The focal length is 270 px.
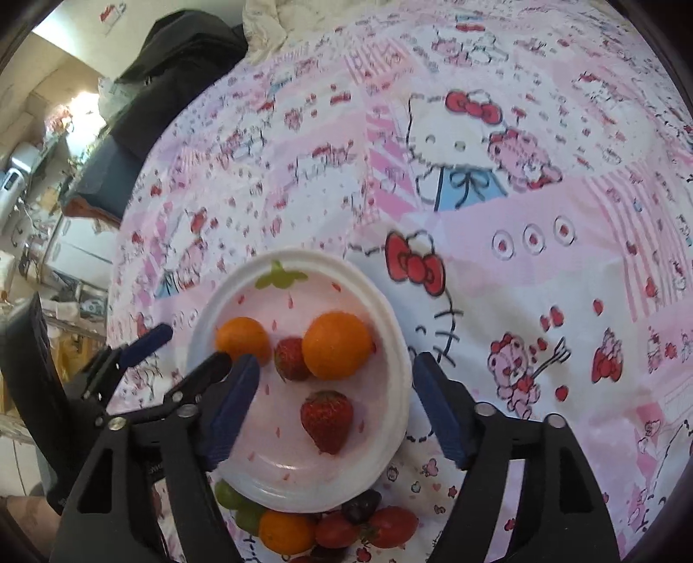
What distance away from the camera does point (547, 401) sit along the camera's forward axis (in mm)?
103

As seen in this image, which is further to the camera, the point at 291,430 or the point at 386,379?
the point at 291,430

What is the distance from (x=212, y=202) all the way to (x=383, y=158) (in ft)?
0.719

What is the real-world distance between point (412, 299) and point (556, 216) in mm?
110

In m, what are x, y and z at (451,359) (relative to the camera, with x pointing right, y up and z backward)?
(0.068, -0.041, -0.141)

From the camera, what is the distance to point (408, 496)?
12.5 centimetres

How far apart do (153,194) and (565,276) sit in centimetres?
51.9

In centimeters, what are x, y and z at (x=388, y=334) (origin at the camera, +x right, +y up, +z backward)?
(3.1, -2.7, -15.2)

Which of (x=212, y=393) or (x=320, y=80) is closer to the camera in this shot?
(x=212, y=393)

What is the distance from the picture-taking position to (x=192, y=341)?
22.1cm

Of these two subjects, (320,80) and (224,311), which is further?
(320,80)

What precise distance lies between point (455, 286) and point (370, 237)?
0.213ft

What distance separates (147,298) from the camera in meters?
0.285

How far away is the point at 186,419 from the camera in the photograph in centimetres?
6.5

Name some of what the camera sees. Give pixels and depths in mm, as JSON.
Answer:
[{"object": "dark grape", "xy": [361, 504], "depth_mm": 120}, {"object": "oranges", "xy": [243, 338], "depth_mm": 184}]

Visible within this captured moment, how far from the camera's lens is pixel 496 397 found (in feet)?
0.402

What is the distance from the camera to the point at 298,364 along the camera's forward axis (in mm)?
168

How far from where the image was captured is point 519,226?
0.130 m
